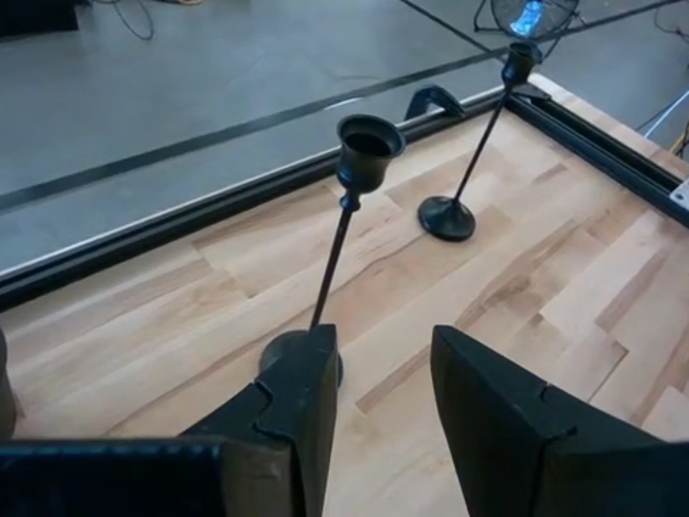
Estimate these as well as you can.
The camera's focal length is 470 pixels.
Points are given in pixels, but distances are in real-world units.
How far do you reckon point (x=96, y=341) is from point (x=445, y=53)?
It's about 294.9 centimeters.

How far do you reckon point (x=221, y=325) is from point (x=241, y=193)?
It's about 15.8 centimeters.

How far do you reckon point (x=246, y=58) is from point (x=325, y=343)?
It's about 255.9 centimeters.

